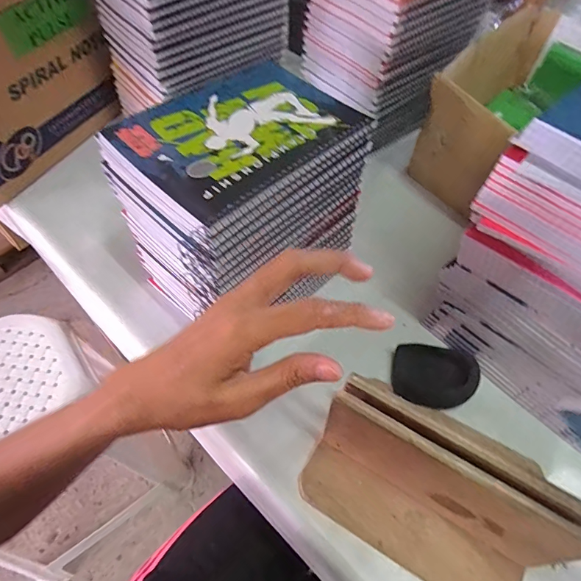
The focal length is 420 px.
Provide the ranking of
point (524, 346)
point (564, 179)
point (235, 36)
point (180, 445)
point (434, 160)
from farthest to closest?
point (180, 445) → point (434, 160) → point (235, 36) → point (524, 346) → point (564, 179)

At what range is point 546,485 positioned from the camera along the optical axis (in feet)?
0.96

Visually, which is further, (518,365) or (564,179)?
(518,365)

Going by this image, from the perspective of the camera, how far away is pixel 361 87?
1.809 feet

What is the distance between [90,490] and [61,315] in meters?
0.58

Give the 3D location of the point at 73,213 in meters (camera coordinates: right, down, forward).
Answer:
(-0.299, -0.106, 0.581)

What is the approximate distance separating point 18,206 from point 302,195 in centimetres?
41.5

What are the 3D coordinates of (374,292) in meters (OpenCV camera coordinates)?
(0.103, 0.002, 0.516)

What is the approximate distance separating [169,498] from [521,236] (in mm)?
1038

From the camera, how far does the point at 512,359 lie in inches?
16.74

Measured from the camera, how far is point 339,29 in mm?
542

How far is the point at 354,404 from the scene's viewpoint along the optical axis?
1.057ft

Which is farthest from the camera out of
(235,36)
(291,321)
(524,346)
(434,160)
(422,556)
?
(434,160)

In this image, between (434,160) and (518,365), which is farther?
(434,160)

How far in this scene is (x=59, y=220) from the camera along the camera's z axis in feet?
1.89

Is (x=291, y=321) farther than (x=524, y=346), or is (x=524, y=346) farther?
(x=524, y=346)

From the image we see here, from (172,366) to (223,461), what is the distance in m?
0.21

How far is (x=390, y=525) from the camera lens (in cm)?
37.5

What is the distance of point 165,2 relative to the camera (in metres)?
0.44

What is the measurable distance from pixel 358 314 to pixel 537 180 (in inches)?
7.75

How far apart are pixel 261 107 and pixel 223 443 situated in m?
0.33

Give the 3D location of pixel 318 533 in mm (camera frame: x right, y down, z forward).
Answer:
(25, 221, 384)

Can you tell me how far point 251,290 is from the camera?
0.24 m
